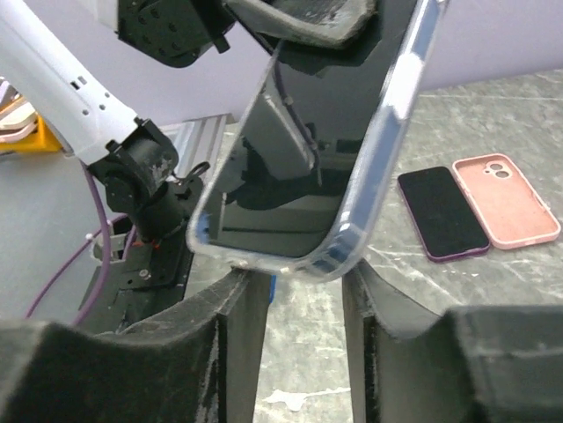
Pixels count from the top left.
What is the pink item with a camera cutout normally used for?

Protecting a phone

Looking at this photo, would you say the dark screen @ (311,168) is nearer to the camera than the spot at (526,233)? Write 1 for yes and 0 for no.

1

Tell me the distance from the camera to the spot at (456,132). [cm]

~55.8 cm.

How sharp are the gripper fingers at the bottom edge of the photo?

Somewhat blurry

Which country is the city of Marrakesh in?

Marrakesh is in Morocco.

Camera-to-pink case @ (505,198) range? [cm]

~43.8 cm.

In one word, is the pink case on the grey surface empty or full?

Empty

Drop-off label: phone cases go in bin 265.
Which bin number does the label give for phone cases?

The label says phone cases go in bin 265.

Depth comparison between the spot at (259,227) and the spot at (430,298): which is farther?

The spot at (430,298).

